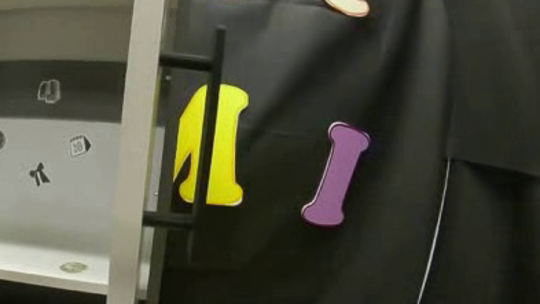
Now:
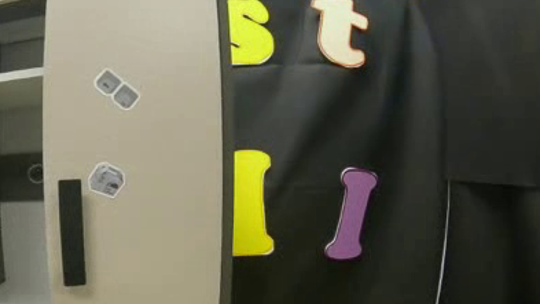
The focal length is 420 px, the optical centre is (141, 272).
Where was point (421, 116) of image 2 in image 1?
[427, 82]
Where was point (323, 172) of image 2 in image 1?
[308, 122]
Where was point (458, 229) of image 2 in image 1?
[454, 209]
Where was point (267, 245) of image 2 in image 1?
[235, 195]
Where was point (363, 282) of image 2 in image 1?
[341, 254]
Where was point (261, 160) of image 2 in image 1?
[239, 98]
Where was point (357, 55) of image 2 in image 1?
[361, 5]
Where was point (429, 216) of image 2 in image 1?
[424, 190]
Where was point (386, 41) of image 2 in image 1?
out of view
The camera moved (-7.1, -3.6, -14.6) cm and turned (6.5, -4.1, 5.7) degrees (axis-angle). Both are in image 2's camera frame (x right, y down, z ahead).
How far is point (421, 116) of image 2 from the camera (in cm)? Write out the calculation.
Match in image 1: (427, 82)
Lens distortion: too large to triangulate
Depth ≈ 93.2 cm
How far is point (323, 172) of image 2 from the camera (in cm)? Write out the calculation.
Match in image 1: (308, 122)
Lens distortion: too large to triangulate
Depth ≈ 103.2 cm
